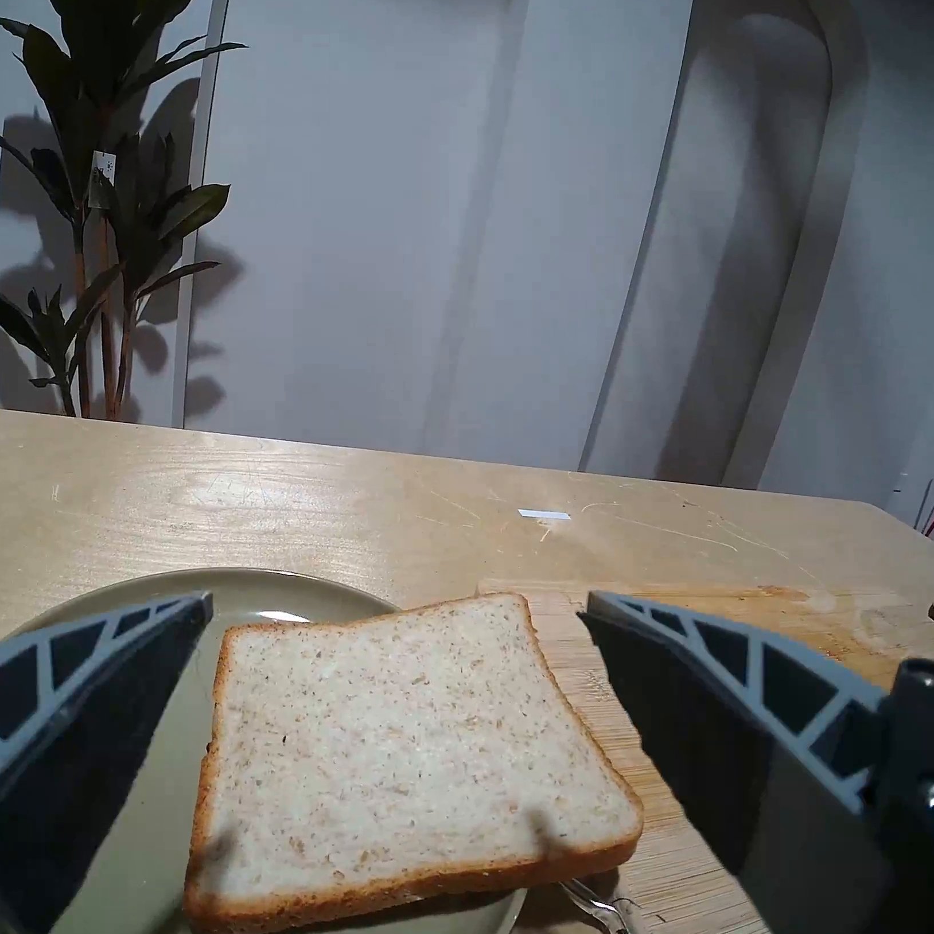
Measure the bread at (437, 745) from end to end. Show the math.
True size ≈ 12.4 cm
Endpoints: (199, 789), (580, 720)
Apparent size = √((580 - 199)² + (789 - 720)²) = 387 px
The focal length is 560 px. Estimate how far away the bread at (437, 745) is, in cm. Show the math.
Distance from the camera = focal length · true size / apparent size = 560 · 12.4 / 387 = 17.9 cm
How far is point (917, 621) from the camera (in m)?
0.339
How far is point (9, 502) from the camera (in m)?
0.319
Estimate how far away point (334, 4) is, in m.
1.425
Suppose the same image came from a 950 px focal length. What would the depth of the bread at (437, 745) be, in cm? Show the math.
Distance from the camera = focal length · true size / apparent size = 950 · 12.4 / 387 = 30.4 cm
